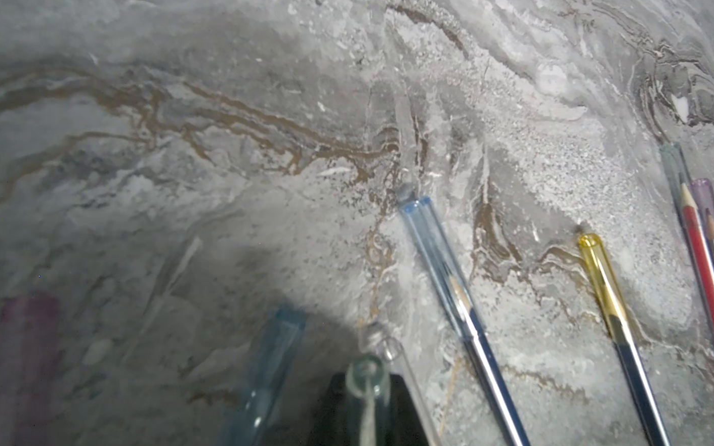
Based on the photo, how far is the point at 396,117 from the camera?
11.7 centimetres

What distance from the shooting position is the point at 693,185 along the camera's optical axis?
19.6cm

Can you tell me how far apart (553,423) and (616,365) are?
1.86 inches

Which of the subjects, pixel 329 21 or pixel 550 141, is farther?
pixel 550 141

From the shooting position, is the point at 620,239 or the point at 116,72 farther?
the point at 620,239

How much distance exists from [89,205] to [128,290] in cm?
2.0

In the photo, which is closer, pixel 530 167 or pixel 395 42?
pixel 395 42

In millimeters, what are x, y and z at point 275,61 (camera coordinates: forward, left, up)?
(101, 24, 46)

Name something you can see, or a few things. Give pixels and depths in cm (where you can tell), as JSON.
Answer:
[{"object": "purple cover", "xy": [705, 199], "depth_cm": 19.6}, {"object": "clear greenish protective cover", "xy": [369, 374]}, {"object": "blue cover", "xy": [263, 391], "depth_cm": 9.1}, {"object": "yellow cover", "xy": [599, 276], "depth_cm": 14.6}]

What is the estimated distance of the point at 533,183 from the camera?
143 mm

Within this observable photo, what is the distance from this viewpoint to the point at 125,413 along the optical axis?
8.0 cm

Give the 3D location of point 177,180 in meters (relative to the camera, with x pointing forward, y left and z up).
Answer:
(0.088, 0.045, 0.010)

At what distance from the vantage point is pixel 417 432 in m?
0.073

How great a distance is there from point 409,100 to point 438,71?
0.066ft

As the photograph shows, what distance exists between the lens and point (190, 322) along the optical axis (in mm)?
86

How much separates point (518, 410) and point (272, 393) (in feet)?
0.299

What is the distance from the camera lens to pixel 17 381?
0.073 metres

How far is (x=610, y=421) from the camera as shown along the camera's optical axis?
0.145 m
